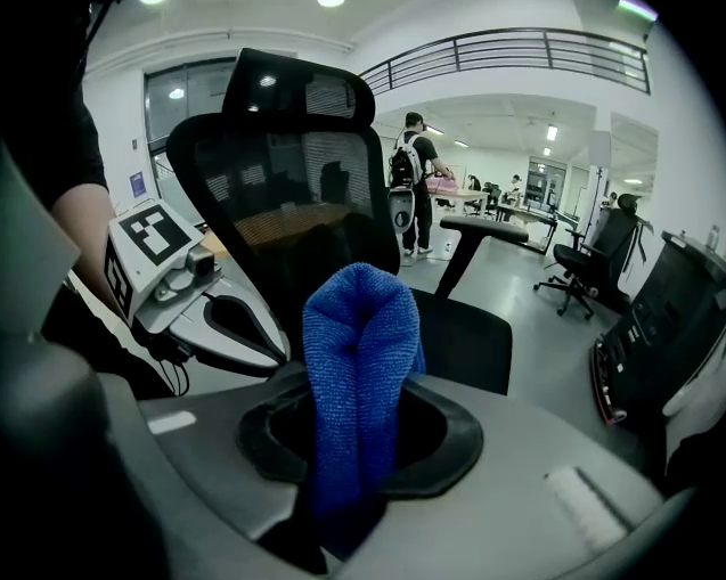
Camera-to-point 382,203 range (mm)? Just the number.

457

Range to point 323,230 (mm)? Just the number.

361

Camera distance of point 404,274 (mm)? Just the number.

1781

